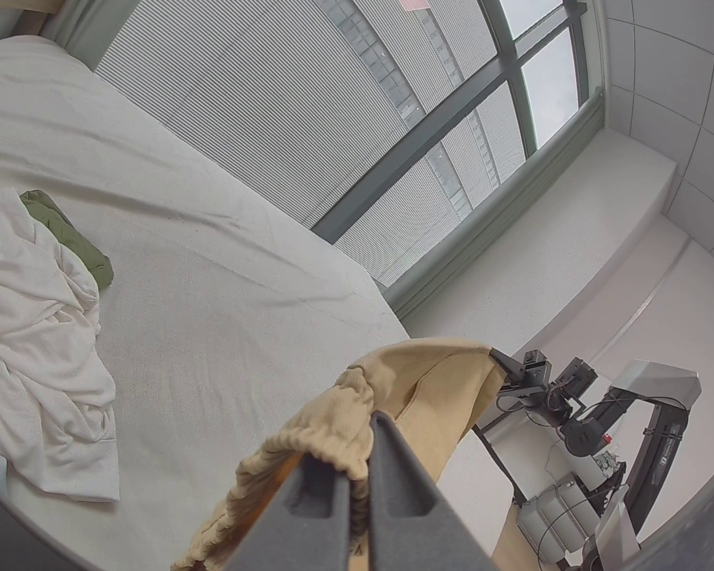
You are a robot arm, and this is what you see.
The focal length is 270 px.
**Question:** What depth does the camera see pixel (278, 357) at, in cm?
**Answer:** I'd say 47.6 centimetres.

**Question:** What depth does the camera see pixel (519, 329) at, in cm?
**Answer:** I'd say 181.8 centimetres.

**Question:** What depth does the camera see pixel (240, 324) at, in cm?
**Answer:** I'd say 45.1 centimetres.

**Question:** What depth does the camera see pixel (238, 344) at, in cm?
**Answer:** I'd say 41.6 centimetres.

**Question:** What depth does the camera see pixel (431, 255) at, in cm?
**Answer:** I'd say 193.7 centimetres.

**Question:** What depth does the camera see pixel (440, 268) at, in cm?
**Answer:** I'd say 198.8 centimetres.

